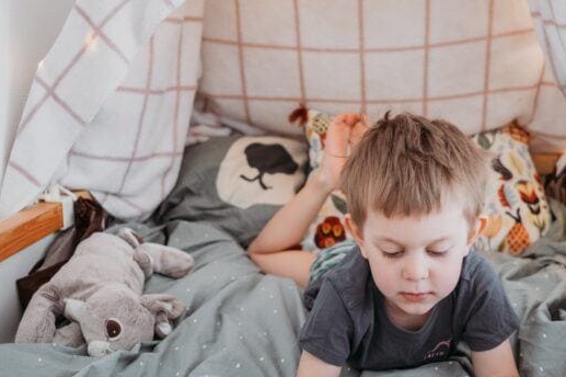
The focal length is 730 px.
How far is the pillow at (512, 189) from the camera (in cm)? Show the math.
Opposite edges: (509, 123), (516, 254)
True span ≈ 28.1 cm
Span in pixels = √((516 − 509)² + (254 − 123)²) = 131 px
Depth = focal length × true span ÷ span in pixels = 730 × 28.1 ÷ 131 = 156.6 cm
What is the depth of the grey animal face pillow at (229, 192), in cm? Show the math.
Opposite edges: (152, 217), (305, 146)
True span ≈ 37.6 cm
Span in pixels = √((305 − 152)² + (217 − 146)²) = 169 px
Depth = focal length × true span ÷ span in pixels = 730 × 37.6 ÷ 169 = 162.4 cm
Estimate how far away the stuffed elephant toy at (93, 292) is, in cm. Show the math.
Opposite edges: (25, 308), (184, 308)
True span ≈ 24.6 cm
Span in pixels = 184 − 25 = 159 px
Depth = focal length × true span ÷ span in pixels = 730 × 24.6 ÷ 159 = 112.9 cm
